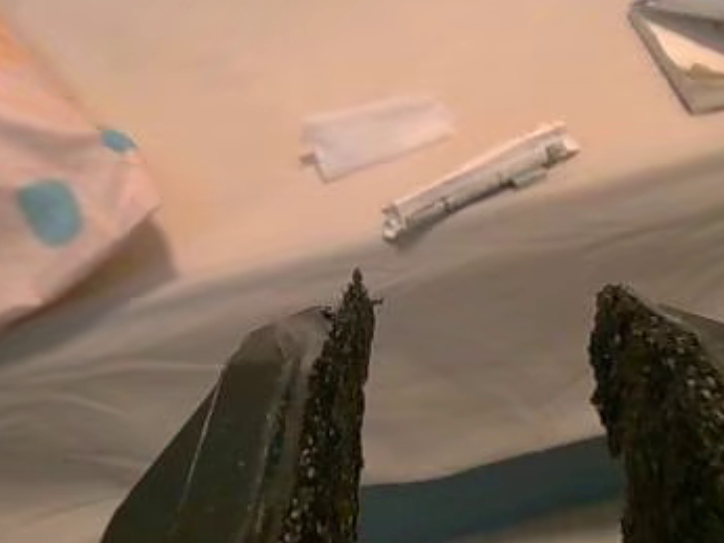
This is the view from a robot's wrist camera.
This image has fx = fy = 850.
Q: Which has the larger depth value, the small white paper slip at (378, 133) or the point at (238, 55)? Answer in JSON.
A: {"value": "point at (238, 55)"}
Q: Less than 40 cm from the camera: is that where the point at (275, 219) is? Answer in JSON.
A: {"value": false}
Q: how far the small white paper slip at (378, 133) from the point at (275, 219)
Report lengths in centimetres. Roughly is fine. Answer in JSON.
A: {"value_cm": 11}
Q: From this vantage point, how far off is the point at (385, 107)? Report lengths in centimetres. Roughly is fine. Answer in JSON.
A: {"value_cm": 68}
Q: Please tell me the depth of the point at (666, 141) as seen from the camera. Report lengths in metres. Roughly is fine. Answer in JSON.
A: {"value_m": 0.59}
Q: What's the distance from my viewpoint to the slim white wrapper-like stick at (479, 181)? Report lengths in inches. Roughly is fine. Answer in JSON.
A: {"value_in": 23}
